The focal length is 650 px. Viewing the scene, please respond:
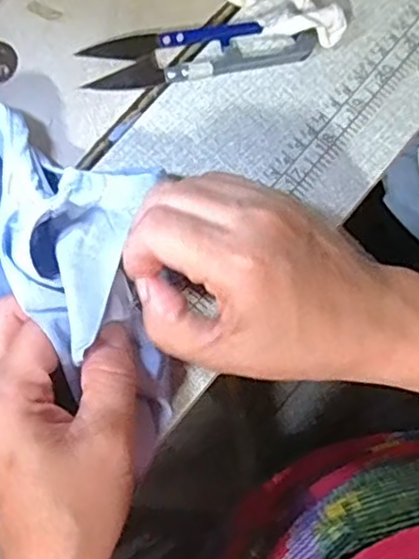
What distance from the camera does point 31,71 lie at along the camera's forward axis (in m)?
0.33

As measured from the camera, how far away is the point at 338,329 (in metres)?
0.26

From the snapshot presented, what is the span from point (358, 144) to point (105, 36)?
14.1 cm

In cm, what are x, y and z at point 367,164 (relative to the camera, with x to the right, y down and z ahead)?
(7.9, -5.8, 33.8)

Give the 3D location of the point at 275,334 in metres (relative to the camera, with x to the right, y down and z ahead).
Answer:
(0.024, 0.021, 0.249)

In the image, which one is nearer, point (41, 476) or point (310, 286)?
point (41, 476)

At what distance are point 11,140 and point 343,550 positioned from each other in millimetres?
259

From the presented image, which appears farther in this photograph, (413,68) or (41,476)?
(413,68)

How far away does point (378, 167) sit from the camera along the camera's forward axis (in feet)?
1.11

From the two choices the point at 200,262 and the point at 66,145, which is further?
the point at 66,145

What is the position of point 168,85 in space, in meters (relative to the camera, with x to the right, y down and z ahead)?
(-0.022, -0.099, 0.333)

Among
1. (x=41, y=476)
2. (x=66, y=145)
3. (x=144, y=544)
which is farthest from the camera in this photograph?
(x=144, y=544)

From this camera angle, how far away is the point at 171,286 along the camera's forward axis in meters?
0.27

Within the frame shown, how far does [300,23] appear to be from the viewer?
33.3 cm

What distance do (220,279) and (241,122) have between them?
126 millimetres

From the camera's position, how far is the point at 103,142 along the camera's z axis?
1.070 ft

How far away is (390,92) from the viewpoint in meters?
0.35

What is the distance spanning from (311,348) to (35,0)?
0.23 m

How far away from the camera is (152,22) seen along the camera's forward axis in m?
0.34

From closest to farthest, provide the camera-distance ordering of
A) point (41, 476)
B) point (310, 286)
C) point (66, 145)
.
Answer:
1. point (41, 476)
2. point (310, 286)
3. point (66, 145)

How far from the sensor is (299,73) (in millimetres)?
344

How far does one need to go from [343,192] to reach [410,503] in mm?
163

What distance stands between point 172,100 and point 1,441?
0.19m
